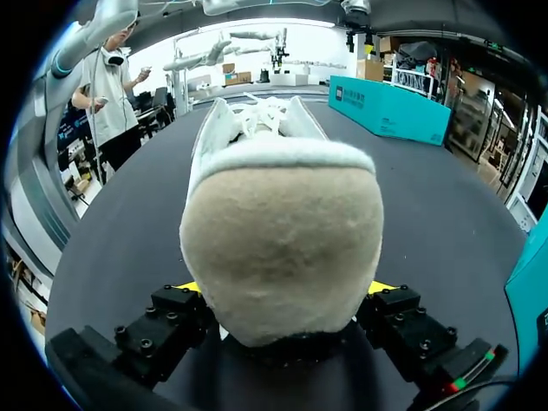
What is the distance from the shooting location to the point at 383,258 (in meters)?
0.14

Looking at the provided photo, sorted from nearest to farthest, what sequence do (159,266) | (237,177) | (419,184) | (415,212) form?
(237,177) → (159,266) → (415,212) → (419,184)

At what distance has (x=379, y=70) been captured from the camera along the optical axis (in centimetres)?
178.2

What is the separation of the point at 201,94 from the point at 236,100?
3474mm

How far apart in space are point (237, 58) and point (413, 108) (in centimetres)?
424.6

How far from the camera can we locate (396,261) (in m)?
0.13

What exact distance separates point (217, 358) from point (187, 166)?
0.28 m

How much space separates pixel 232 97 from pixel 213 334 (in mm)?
1281

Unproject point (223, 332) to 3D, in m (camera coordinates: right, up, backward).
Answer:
(-0.035, -0.083, -0.096)

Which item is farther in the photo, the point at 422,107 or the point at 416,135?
the point at 416,135

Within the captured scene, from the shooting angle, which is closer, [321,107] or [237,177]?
[237,177]

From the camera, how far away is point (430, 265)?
0.12 metres

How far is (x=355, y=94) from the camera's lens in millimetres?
423

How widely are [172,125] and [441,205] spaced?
0.83m

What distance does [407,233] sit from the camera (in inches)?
6.06

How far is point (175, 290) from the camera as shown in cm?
7.3

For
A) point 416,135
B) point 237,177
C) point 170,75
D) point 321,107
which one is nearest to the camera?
point 237,177

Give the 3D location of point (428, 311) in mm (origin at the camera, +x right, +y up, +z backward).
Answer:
(126, -88, -89)

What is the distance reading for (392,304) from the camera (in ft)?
0.19

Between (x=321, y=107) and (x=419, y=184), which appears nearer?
(x=419, y=184)

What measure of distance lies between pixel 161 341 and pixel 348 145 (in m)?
0.38

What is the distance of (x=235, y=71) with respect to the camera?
3.29m

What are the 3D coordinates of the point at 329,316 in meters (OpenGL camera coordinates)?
(0.021, -0.042, -0.057)
